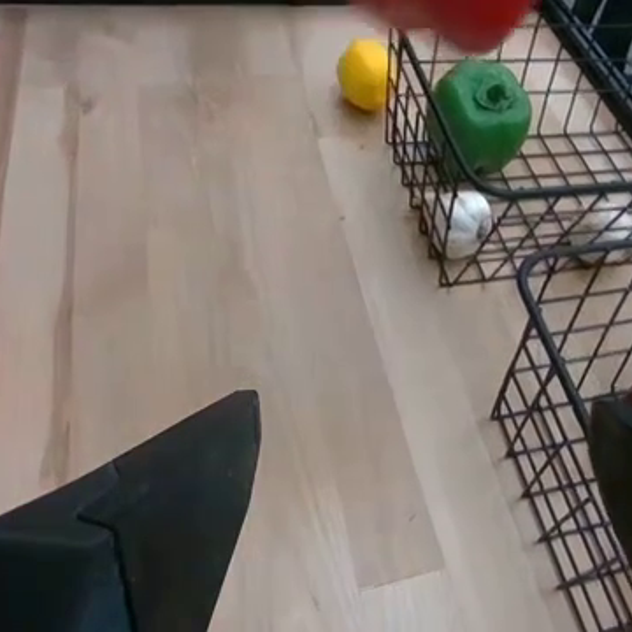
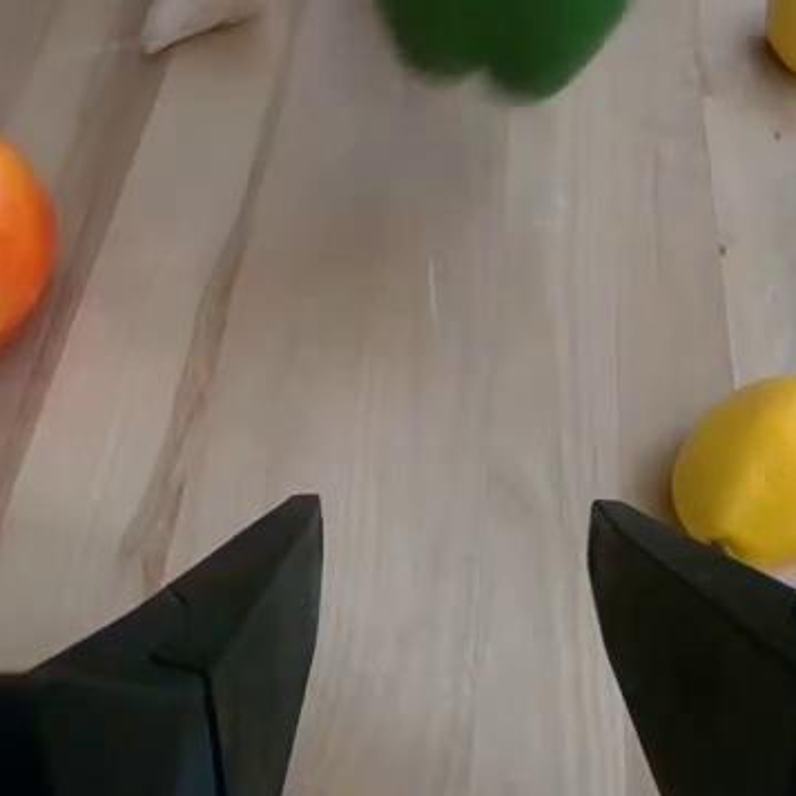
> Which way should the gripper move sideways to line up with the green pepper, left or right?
right
